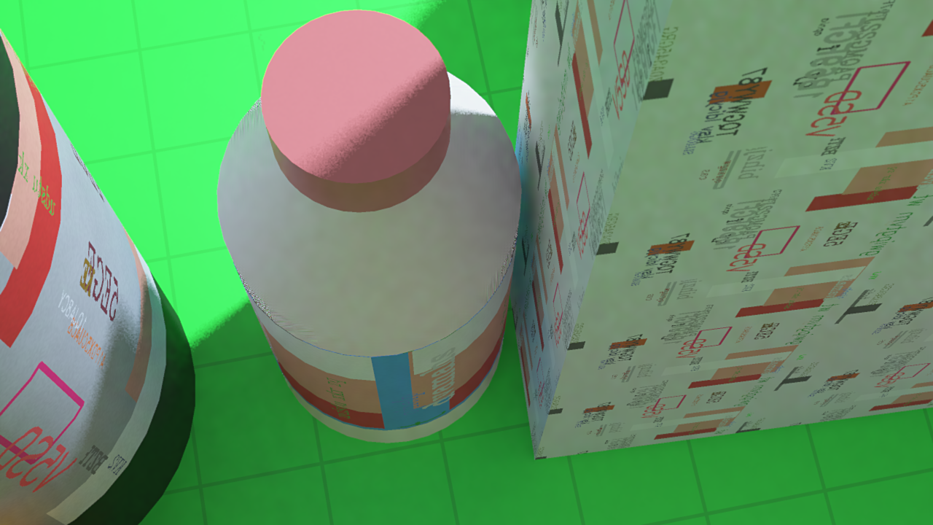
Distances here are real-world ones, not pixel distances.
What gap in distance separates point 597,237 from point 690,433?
15.5cm

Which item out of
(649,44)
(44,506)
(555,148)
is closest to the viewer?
(649,44)

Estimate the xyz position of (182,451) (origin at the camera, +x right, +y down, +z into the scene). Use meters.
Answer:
(-0.068, 0.045, 0.352)

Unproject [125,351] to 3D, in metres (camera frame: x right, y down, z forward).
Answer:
(-0.065, 0.017, 0.283)

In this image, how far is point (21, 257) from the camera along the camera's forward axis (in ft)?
0.71

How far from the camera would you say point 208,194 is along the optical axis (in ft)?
1.23

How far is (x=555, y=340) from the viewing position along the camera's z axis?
0.901ft

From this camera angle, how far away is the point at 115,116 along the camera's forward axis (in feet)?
1.25

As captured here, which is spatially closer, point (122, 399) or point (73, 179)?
point (73, 179)

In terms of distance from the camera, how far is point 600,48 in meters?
0.18

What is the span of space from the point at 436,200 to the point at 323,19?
0.118 ft

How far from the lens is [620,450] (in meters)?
0.35

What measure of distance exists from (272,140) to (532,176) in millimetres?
64

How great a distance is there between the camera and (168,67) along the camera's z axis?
385 millimetres

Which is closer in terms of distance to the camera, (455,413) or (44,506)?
(44,506)

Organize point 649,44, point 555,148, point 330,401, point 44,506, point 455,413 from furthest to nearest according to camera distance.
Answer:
point 455,413
point 330,401
point 44,506
point 555,148
point 649,44

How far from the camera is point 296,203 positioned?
0.25m

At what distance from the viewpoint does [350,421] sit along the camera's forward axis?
337 mm

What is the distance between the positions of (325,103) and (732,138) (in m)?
0.08

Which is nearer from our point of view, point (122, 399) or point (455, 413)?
point (122, 399)

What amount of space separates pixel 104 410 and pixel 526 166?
0.09 m

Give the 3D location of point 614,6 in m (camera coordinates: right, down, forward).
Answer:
(0.017, -0.029, 0.168)
